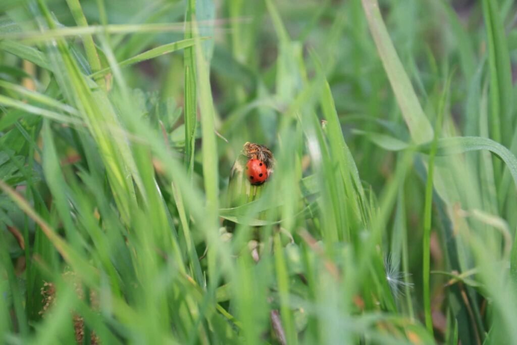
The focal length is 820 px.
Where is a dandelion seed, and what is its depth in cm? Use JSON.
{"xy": [396, 277], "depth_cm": 22.3}
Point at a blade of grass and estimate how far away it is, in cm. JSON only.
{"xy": [430, 204], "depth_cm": 21.0}
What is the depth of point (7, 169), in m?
0.221
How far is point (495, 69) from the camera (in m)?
0.247
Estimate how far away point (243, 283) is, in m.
0.184
